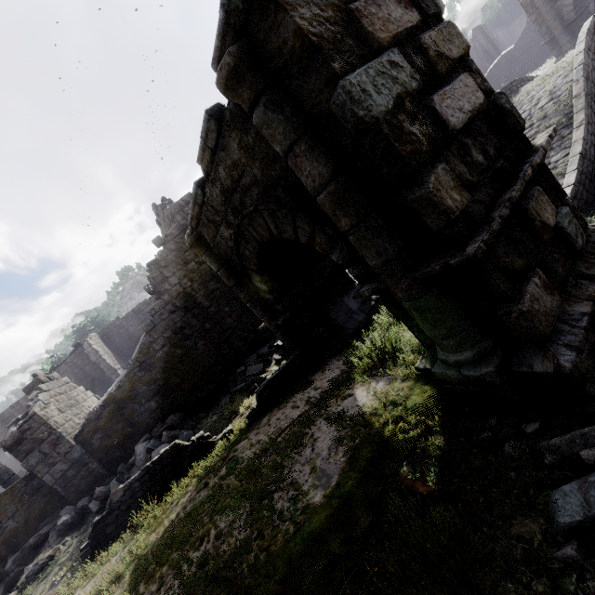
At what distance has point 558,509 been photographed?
2795 mm

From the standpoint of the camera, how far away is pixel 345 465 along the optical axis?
4379 millimetres

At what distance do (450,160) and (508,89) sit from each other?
58.5 feet

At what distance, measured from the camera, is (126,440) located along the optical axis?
11.6 meters

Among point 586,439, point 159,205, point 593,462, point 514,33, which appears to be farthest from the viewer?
point 514,33

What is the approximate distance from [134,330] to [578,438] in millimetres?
32631

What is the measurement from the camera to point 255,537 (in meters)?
4.12

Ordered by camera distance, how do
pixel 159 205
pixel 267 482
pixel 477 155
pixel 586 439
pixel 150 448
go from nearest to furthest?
pixel 586 439
pixel 477 155
pixel 267 482
pixel 150 448
pixel 159 205

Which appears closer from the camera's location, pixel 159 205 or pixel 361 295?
pixel 361 295

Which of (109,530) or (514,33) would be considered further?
(514,33)

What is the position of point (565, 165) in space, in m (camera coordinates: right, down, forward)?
(9.50, -4.69, 10.54)

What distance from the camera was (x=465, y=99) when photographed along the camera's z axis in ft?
12.3

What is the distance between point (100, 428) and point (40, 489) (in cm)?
255

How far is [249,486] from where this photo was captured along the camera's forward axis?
5098 millimetres

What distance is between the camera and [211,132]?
4898mm

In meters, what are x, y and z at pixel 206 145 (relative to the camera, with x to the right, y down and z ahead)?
(-1.60, -2.68, 5.24)

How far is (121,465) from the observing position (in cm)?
1065

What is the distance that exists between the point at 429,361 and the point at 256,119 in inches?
179

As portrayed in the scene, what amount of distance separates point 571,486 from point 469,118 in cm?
414

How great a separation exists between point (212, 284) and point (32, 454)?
28.1 feet

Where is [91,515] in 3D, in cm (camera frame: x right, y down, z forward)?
(-666, 705, 962)

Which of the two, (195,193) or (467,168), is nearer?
(467,168)

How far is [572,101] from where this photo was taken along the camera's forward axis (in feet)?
36.8
